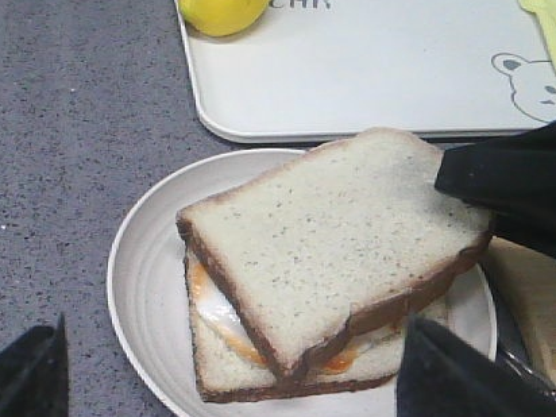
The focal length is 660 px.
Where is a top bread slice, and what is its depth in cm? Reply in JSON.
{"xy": [342, 240], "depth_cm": 31.7}
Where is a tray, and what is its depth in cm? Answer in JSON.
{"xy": [420, 43], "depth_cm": 56.0}
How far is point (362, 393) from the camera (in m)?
0.323
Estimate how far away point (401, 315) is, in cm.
32.2
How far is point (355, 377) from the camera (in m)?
0.312
